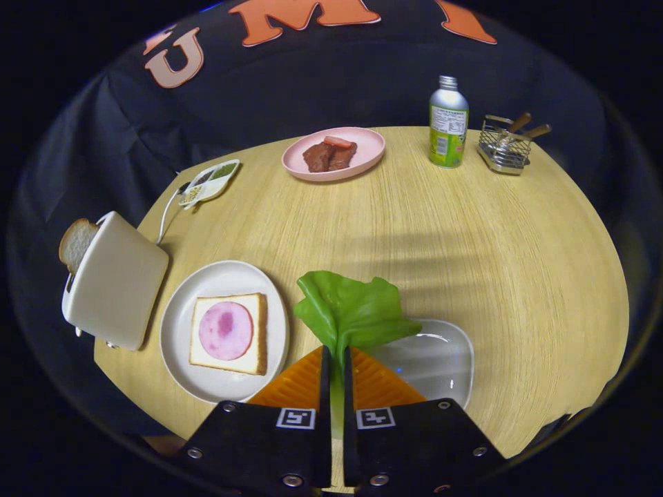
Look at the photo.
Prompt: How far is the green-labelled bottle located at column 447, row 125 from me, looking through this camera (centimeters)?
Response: about 26.0 centimeters

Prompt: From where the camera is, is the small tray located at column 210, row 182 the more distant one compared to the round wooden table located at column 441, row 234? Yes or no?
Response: yes

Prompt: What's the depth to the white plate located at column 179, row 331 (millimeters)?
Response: about 249 millimeters

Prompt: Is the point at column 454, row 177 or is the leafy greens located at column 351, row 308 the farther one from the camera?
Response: the point at column 454, row 177

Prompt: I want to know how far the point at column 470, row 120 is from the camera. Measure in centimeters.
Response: about 44.5 centimeters

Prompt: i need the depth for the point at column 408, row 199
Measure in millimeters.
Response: about 318 millimeters

